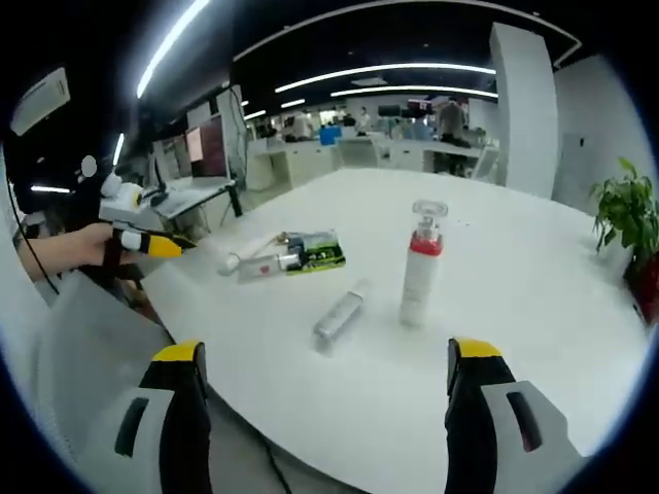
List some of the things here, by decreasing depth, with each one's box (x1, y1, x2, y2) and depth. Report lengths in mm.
computer monitor: [378, 105, 401, 117], 4564 mm
computer monitor: [407, 100, 433, 118], 3978 mm
white desk: [247, 141, 339, 190], 2952 mm
white desk: [386, 140, 482, 172], 2140 mm
white desk: [153, 177, 235, 219], 669 mm
computer monitor: [186, 115, 231, 178], 658 mm
green black packet: [286, 230, 346, 275], 472 mm
small silver tube: [313, 279, 370, 352], 264 mm
white bottle: [400, 200, 448, 327], 217 mm

